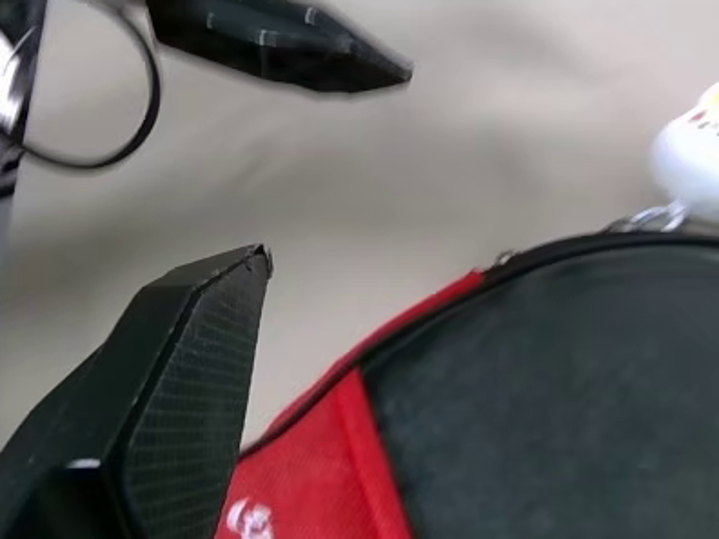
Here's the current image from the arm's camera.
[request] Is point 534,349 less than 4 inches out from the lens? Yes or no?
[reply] No.
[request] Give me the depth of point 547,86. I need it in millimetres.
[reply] About 331 millimetres.
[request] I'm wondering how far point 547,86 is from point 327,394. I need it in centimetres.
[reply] About 19.5 centimetres.
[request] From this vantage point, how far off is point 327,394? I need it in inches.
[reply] About 8.6 inches.
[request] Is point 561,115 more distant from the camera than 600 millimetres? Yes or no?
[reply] No.
